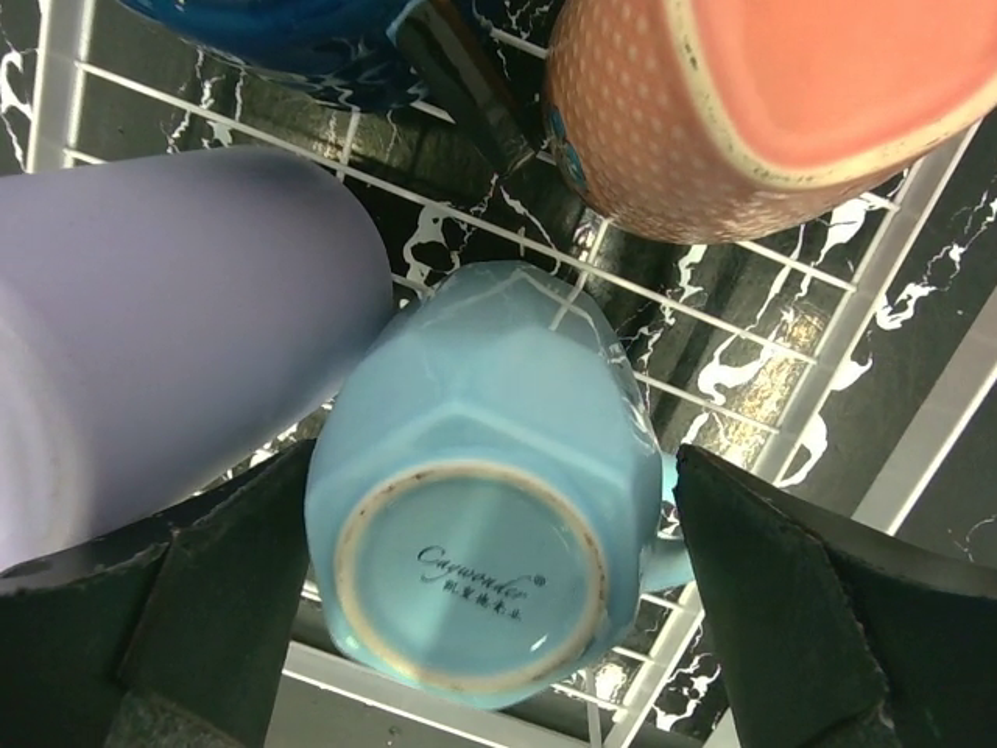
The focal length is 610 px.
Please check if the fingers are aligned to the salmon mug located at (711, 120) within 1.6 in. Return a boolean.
false

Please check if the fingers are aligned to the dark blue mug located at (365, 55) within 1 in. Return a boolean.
false

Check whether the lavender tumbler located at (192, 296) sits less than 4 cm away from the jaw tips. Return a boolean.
false

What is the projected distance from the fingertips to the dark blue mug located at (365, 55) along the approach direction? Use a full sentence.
Looking down the gripper's axis, the fingertips are behind the dark blue mug located at (365, 55) by 5 cm.

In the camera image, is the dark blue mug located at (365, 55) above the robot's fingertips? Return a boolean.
True.

